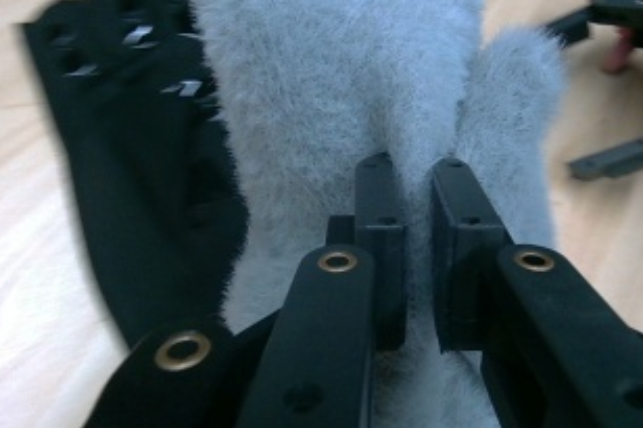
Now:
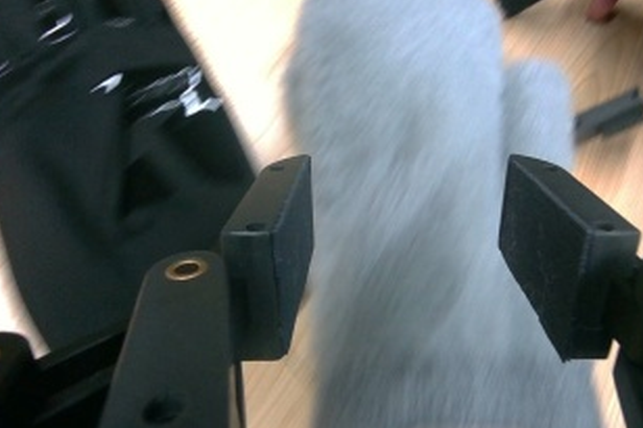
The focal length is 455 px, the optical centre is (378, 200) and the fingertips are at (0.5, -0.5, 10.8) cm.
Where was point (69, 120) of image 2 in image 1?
[145, 119]
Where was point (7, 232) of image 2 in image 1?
[86, 219]
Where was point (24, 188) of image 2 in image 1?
[104, 179]
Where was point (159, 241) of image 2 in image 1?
[218, 234]
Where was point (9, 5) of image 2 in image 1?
[101, 13]
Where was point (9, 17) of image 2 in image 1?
[100, 24]
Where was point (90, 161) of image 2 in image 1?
[161, 158]
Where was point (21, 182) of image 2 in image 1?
[102, 173]
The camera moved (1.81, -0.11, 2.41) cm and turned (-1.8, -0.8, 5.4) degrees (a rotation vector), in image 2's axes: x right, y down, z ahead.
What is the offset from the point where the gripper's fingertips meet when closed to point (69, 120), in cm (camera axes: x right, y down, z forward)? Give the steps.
Same point in image 1: (145, 119)
Lens distortion: small
With the camera's turn undone = (145, 119) rotated by (1.8, 0.8, -5.4) degrees = (145, 127)
Shift in x = 145 - 69 = 76 px
Pixels from centre = 145 - 378 = -233 px
Depth = (focal length · move right - pixels from centre · move ahead) / shift = (455 · 1.81 - (-233) · 2.41) / 76 = (823.55 - (-561.53)) / 76 = 1385.08 / 76 = 18.2 cm
Right of the camera = (x - centre x) · depth / focal length = (69 - 378) · 18.2 / 455 = -12.4 cm
Down from the camera = (y - centre y) · depth / focal length = (120 - 200) · 18.2 / 455 = -3.2 cm
Offset = (right, down, depth) - fingertips = (-12.4, -3.2, 18.2) - (0.5, -0.5, 10.8) = (-12.9, -2.7, 7.4) cm
Between the fingers? no
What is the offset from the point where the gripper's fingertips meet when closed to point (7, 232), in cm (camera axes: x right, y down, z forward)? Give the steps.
Same point in image 1: (86, 219)
Lens distortion: small
With the camera's turn undone = (86, 219) rotated by (1.8, 0.8, -5.4) degrees = (98, 231)
Shift in x = 98 - 7 = 91 px
Pixels from centre = 98 - 378 = -280 px
Depth = (focal length · move right - pixels from centre · move ahead) / shift = (455 · 1.81 - (-280) · 2.41) / 91 = (823.55 - (-674.8)) / 91 = 1498.35 / 91 = 16.5 cm
Right of the camera ≈ -13.6 cm
Down from the camera ≈ 1.2 cm
Offset = (right, down, depth) - fingertips = (-13.6, 1.2, 16.5) - (0.5, -0.5, 10.8) = (-14.1, 1.7, 5.7) cm
Between the fingers? no
